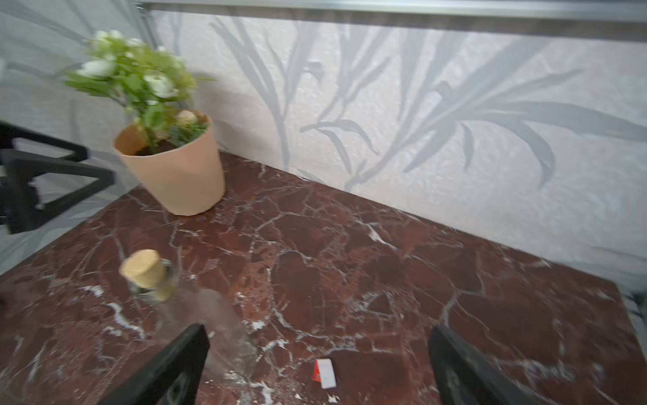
Where along the depth axis is pixel (275, 46), counting from the camera?
A: 506 mm B: 126 mm C: 63 mm D: 252 mm
A
For this image, determine the depth of pixel (518, 131).
A: 257 mm B: 602 mm C: 393 mm D: 168 mm
C
Is pixel (281, 288) more than 800 mm from where the picture was taken?
A: Yes B: No
B
what is distance of pixel (258, 227) to the camera
A: 550 mm B: 1895 mm C: 3517 mm D: 1021 mm
A
